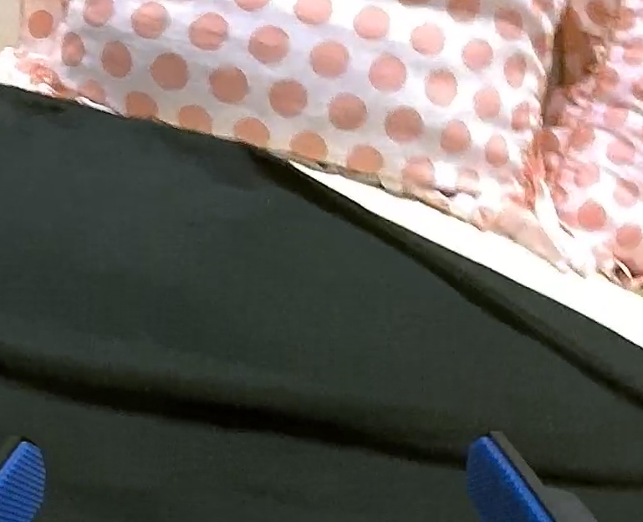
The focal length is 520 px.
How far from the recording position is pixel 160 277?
0.678 ft

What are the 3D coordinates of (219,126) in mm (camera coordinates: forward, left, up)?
(376, 75, 103)

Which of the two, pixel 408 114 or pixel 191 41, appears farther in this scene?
pixel 408 114

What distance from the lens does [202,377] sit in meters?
0.173

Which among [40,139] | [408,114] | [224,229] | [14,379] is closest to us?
[14,379]

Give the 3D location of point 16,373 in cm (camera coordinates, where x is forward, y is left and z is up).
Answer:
(15.6, 10.7, -3.9)

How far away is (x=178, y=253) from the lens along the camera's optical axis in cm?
22.5

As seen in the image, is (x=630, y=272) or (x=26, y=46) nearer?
(x=26, y=46)

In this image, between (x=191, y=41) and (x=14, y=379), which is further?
(x=191, y=41)

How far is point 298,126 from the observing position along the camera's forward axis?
1.244 feet

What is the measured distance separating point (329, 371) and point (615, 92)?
0.434 meters

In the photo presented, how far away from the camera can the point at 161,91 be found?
360 millimetres

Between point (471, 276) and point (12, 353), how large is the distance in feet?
0.723

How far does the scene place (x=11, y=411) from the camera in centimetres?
14.4

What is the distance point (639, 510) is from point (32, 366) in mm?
286

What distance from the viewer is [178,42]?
0.341 metres

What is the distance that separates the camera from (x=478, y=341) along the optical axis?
0.233 m

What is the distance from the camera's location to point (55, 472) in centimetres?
13.5

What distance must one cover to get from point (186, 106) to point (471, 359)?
10.79 inches

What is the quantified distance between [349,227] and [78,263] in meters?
0.150

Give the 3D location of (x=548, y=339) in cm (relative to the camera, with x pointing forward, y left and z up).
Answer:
(25.6, -12.3, -4.0)

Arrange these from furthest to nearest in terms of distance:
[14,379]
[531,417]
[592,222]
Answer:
[592,222] > [531,417] > [14,379]

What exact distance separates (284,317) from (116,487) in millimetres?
97
